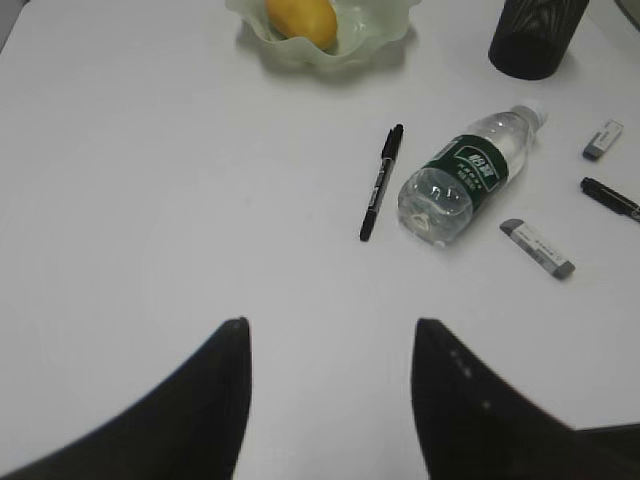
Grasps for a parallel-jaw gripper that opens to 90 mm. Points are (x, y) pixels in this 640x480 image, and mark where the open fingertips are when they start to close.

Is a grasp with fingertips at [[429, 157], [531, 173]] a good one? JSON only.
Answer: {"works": true}

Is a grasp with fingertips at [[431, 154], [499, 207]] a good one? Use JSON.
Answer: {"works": true}

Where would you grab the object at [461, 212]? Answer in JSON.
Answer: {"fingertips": [[449, 138], [523, 185]]}

